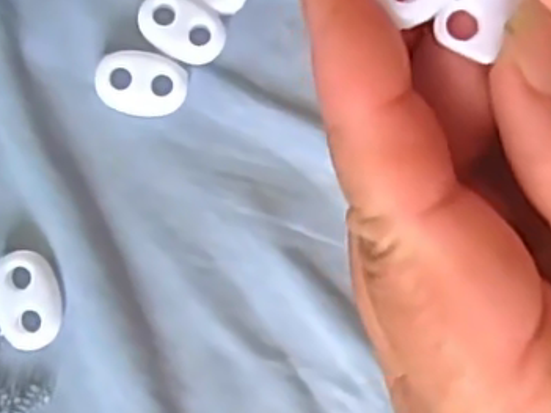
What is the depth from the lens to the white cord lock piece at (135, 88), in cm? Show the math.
Edge pixels: (94, 84), (188, 84)
Real span across the line of sight ≈ 2.3 cm
Span in pixels = 188 - 94 = 94 px
Focal length ≈ 890 px
Distance = focal length × real span / span in pixels = 890 × 2.3 / 94 = 21.8 cm
